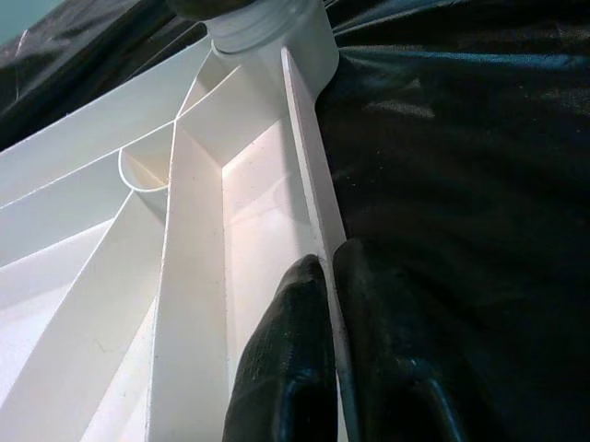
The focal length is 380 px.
Prompt: Are the camera and pixel (261, 366) less than 2.5 cm apart?
Response: Nope.

Prompt: In terms of distance from the camera, does pixel (135, 88) exceed pixel (102, 345)?
Response: Yep.

Prompt: Depth to pixel (180, 385), please. Answer in a sentence.
Response: The depth is 10.3 cm.

Prompt: what is distance between pixel (87, 217) and pixel (456, 237)
Answer in a sentence.
Response: My estimate is 19.0 cm.

Prompt: Roughly how far is pixel (135, 88) from pixel (497, 206) in the actual scene? Tell me briefly.
Response: Roughly 19.6 cm in a straight line.

Prompt: How far does pixel (180, 385) sit from pixel (261, 366)? Tell me briefly.
Response: About 5.4 cm.

